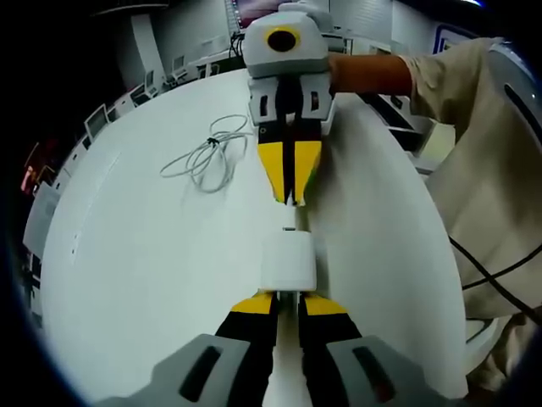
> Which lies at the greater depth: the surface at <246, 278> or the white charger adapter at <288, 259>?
surface at <246, 278>
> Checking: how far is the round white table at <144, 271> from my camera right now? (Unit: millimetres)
140
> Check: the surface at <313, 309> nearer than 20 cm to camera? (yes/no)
Yes.
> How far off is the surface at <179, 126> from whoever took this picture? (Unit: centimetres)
29.0
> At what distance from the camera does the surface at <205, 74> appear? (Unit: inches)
61.9
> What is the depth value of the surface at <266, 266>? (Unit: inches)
4.2
